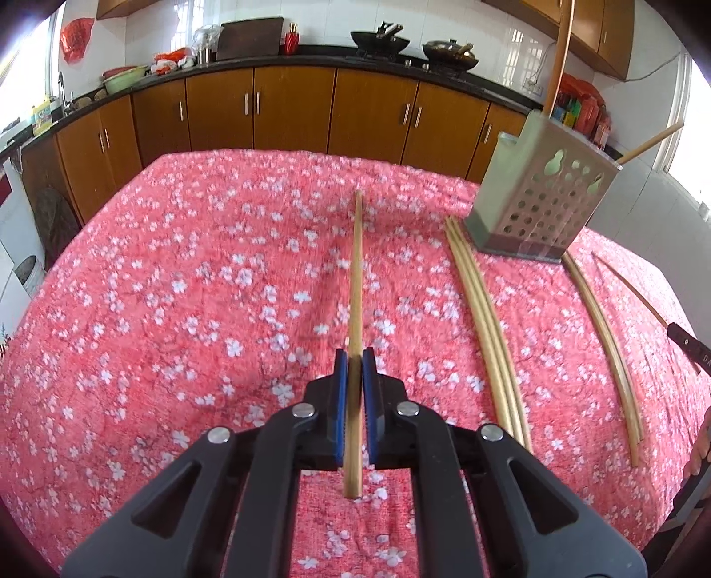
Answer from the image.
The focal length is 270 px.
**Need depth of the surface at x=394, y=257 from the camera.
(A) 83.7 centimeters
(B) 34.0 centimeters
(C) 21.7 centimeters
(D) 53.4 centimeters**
C

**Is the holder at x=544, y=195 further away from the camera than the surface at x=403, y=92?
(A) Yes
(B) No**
B

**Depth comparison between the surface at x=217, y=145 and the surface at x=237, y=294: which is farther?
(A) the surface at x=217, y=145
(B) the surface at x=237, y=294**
A

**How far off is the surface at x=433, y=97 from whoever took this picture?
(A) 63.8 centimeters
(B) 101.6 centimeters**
B

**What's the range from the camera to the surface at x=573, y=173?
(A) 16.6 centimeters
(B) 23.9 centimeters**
A

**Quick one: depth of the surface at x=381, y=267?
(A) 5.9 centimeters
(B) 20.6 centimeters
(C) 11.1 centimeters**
B

